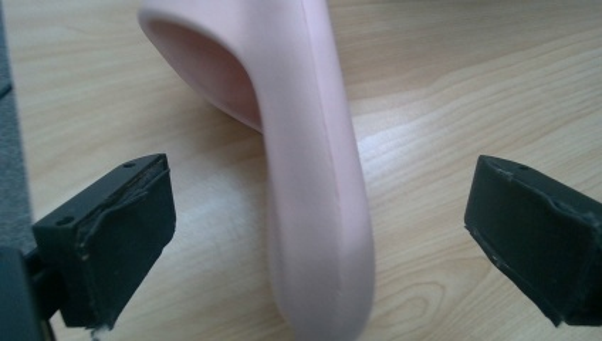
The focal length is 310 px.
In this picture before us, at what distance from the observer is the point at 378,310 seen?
0.537ft

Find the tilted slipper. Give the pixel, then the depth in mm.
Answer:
(313, 176), 86 mm

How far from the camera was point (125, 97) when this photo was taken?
0.185m

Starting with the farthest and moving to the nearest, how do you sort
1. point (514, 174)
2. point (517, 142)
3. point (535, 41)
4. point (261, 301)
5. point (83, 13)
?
point (535, 41), point (517, 142), point (83, 13), point (261, 301), point (514, 174)

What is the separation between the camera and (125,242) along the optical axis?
7.0cm

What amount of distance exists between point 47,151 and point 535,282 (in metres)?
0.216

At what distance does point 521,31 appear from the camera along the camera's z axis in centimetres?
28.2

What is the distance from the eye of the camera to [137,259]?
0.244 feet

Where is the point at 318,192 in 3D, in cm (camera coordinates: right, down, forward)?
(0.5, 0.6, 8.5)

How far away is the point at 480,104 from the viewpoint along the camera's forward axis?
23.5 cm

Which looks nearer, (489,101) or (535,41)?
(489,101)

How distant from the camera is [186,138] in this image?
0.181 m

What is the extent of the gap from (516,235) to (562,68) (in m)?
0.284

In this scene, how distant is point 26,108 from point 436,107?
26.0 centimetres

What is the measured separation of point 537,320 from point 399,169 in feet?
0.380

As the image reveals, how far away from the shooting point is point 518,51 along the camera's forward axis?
0.270 m

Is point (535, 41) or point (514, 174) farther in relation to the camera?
point (535, 41)

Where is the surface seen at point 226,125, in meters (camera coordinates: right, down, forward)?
(-0.046, -0.028, 0.189)
